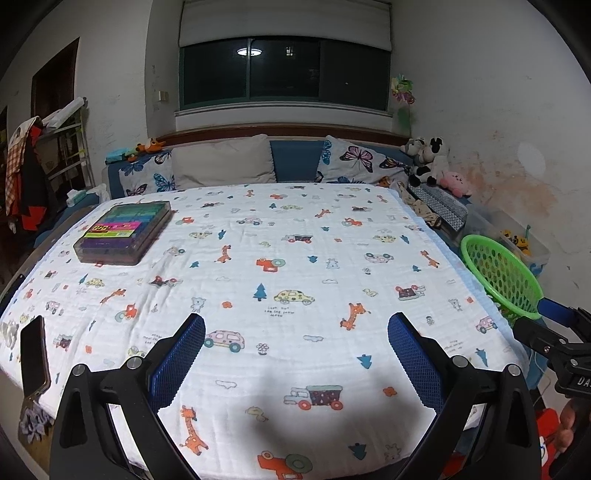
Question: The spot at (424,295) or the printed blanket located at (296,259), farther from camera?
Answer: the printed blanket located at (296,259)

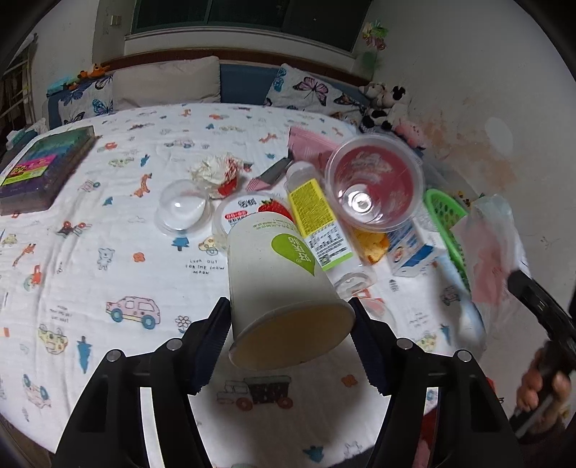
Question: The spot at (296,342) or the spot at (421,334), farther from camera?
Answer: the spot at (421,334)

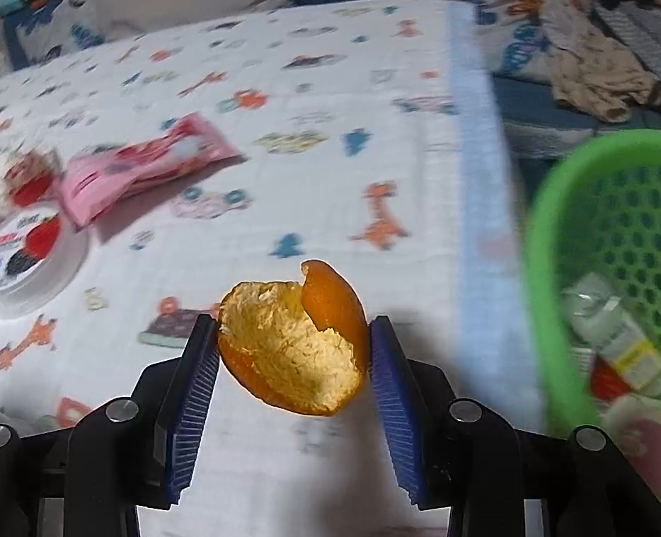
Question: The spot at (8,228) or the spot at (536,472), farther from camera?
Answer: the spot at (8,228)

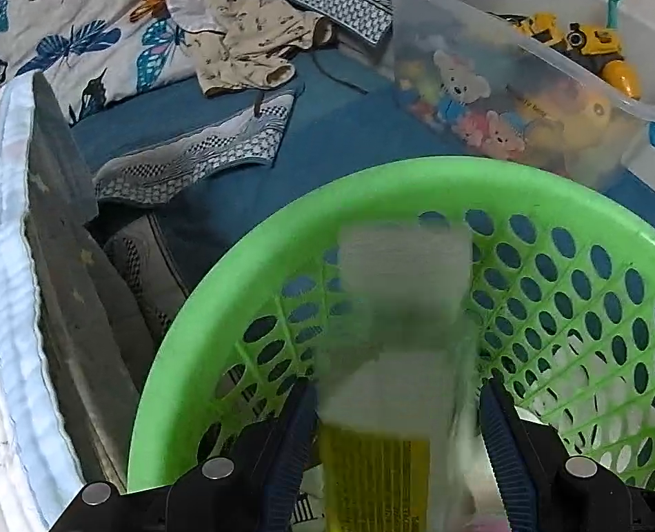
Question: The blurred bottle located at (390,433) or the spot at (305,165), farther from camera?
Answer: the spot at (305,165)

